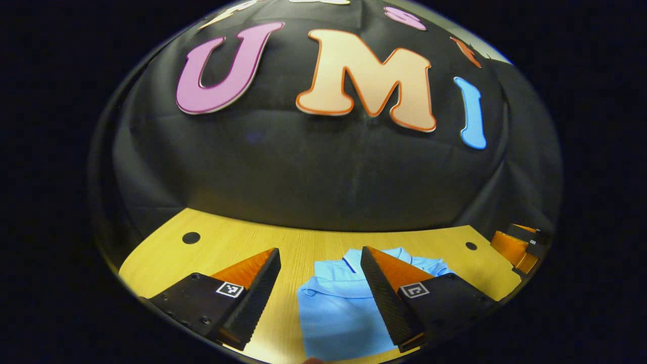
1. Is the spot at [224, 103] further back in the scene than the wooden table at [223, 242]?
No.
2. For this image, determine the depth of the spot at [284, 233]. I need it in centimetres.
Somewhere near 36.0 centimetres.
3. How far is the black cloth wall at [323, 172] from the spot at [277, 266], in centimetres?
My estimate is 23.8 centimetres.
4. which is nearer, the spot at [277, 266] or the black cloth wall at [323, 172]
The spot at [277, 266] is closest.
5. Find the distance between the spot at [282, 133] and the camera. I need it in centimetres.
Somewhere near 29.1 centimetres.
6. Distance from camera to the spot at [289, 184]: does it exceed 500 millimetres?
No.
